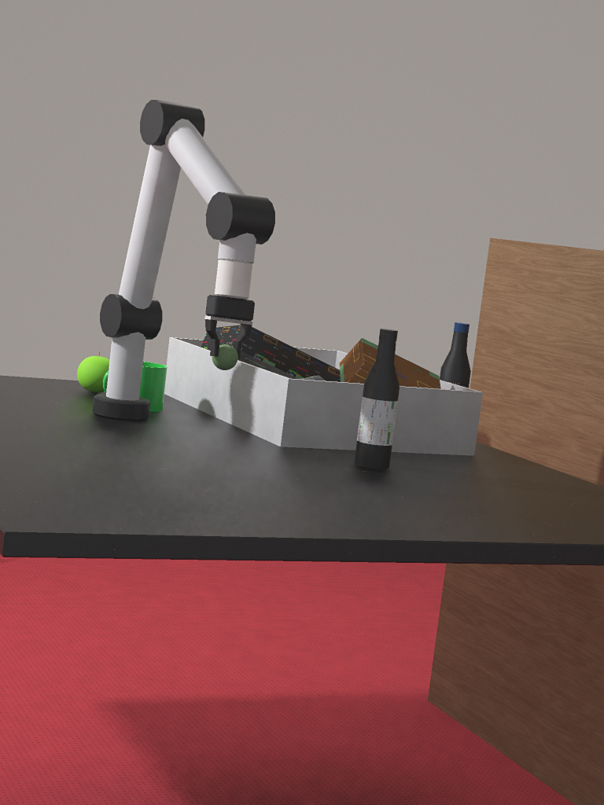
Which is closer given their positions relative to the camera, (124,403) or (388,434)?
(388,434)

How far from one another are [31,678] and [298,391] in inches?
50.69

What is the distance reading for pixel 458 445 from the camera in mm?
2708

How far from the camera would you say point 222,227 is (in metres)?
2.367

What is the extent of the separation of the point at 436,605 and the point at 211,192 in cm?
245.8

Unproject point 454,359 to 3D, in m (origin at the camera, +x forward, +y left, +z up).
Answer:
(2.894, -0.301, 0.085)

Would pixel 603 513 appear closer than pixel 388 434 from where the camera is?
Yes

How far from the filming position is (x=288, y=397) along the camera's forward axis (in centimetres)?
254.3

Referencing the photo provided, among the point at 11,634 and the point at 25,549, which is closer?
the point at 25,549

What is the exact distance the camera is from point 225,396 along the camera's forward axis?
278.5cm

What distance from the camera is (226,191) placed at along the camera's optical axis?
240.2 centimetres

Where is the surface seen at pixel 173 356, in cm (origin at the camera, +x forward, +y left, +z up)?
(304.5, 26.8, 9.6)

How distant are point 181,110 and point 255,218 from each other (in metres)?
0.294

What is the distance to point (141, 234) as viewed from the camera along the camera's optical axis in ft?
8.488

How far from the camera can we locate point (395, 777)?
10.159 ft

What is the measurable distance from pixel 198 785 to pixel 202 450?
0.858 meters

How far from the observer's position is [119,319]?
2608 mm
